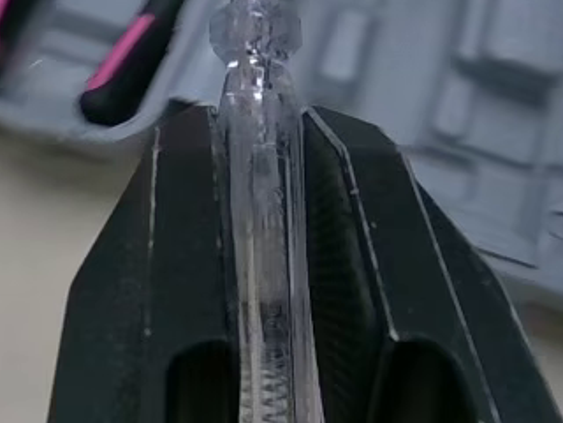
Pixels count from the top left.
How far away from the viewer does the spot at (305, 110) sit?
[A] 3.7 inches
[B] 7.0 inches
[A]
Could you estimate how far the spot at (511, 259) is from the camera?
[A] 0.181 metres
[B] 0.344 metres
[A]
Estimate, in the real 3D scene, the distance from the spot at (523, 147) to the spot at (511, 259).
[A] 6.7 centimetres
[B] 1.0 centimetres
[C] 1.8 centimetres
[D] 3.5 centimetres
[D]
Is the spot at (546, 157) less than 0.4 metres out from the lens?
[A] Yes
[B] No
[A]
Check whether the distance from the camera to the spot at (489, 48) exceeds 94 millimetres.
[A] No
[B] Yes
[B]
